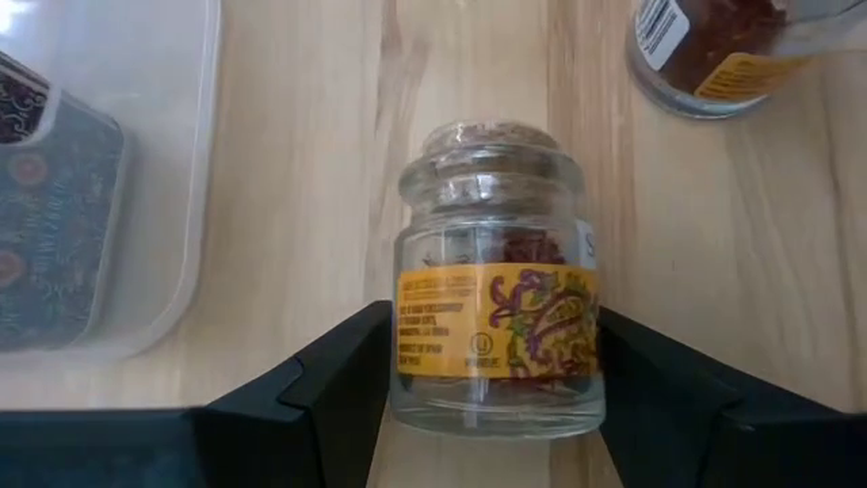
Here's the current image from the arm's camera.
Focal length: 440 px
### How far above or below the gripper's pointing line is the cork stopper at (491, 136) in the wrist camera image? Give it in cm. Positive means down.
-4.6

